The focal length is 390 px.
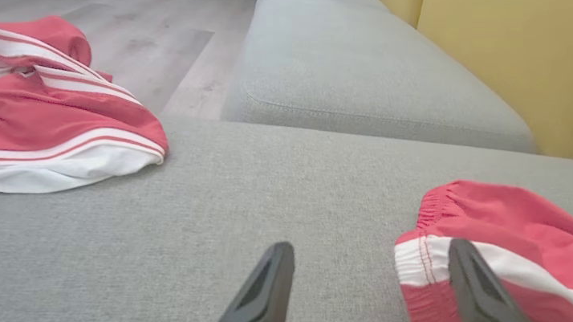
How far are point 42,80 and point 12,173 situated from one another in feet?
0.299

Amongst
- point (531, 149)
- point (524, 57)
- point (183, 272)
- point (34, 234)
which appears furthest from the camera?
point (524, 57)

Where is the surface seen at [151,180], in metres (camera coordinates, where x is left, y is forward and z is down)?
(0.102, 0.329, 0.016)

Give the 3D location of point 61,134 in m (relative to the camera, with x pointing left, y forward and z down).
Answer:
(0.166, 0.336, -0.018)

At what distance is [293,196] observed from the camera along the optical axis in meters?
0.317

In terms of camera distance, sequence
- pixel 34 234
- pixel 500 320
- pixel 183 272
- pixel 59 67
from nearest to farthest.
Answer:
pixel 500 320, pixel 183 272, pixel 34 234, pixel 59 67

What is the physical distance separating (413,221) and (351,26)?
89.1cm

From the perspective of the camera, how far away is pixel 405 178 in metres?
0.356

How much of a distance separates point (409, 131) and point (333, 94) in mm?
138

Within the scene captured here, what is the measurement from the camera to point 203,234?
0.271 meters

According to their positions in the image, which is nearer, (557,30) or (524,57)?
(557,30)

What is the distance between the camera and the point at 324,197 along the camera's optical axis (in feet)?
1.040

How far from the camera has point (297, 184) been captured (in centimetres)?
33.4

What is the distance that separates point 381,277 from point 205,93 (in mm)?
1407

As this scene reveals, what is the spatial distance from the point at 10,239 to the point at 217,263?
0.410ft

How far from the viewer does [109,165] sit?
321 mm

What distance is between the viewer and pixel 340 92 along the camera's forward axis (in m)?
0.659

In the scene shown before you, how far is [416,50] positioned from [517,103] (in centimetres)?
29.0

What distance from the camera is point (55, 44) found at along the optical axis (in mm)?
385

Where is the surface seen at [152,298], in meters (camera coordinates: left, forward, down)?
(0.073, 0.224, 0.075)

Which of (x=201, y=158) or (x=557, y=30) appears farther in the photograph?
(x=557, y=30)

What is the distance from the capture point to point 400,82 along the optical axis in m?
0.707

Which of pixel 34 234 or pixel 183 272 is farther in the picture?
pixel 34 234
